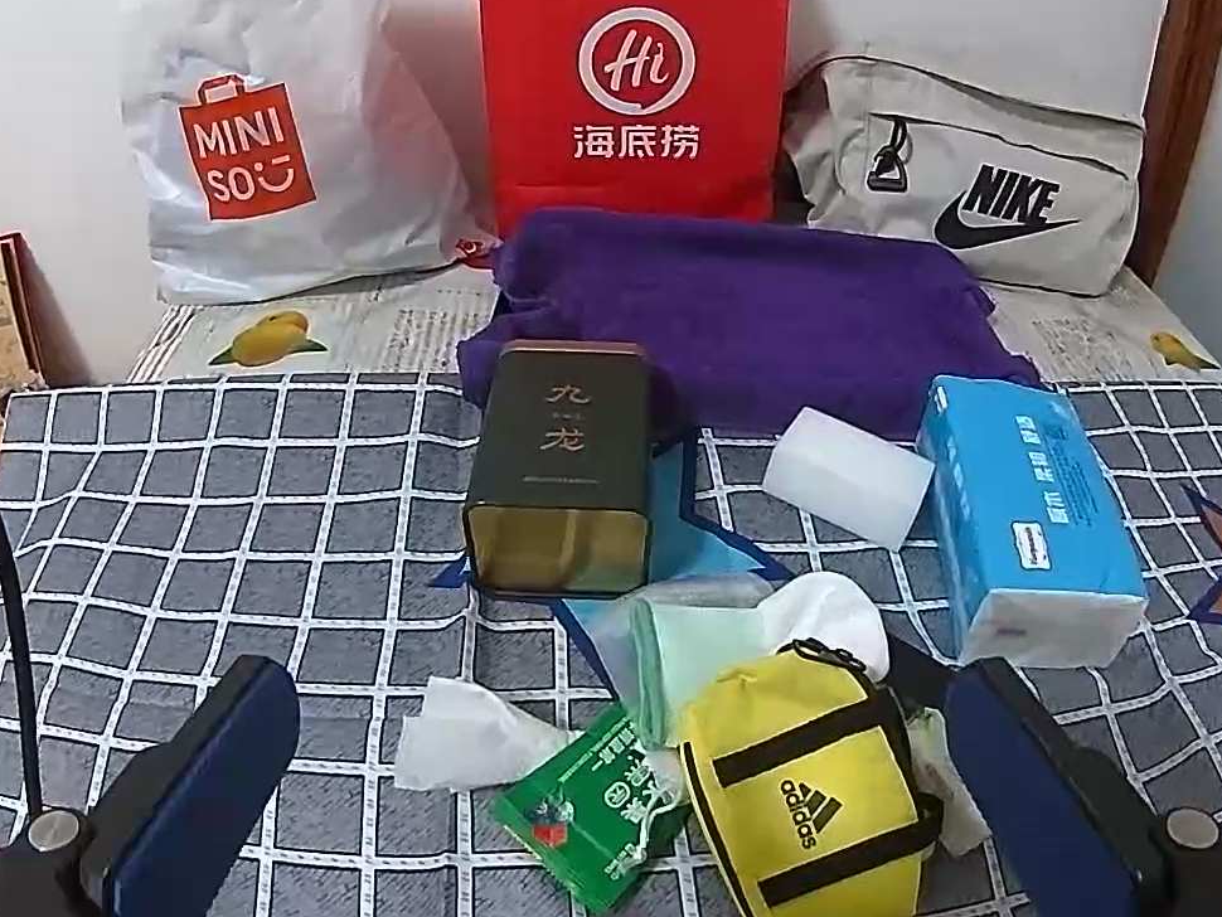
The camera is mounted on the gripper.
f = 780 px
Is the sign of range_to(the white sponge block @ (845,483)) minus range_to(the green tissue packet @ (593,816)) negative or positive?
Answer: positive
If a bug swapped left and right in a detector, which object would it wrongly call the left one, the white sponge block @ (845,483) or the green tissue packet @ (593,816)?
Answer: the white sponge block
A curtain is raised over the photo from its bottom edge. Which of the green tissue packet @ (593,816) or the blue tissue pack gets covered first?
Answer: the green tissue packet
When adding a border on one side to centre the grey Nike bag @ (978,174), which side gets the border, left or right?
Answer: right
Sorting detections by x ascending, would the blue tissue pack come before or after an object sitting exactly at the image centre?
Answer: after
